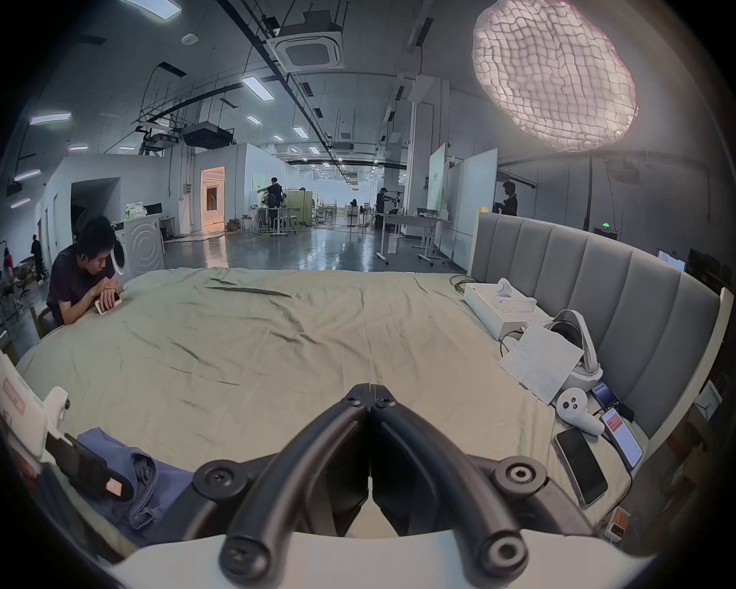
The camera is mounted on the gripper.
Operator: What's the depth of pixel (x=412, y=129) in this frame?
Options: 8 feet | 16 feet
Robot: 16 feet
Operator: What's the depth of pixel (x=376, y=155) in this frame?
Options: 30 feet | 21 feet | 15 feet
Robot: 21 feet
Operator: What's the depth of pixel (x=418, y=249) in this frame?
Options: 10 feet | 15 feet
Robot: 15 feet
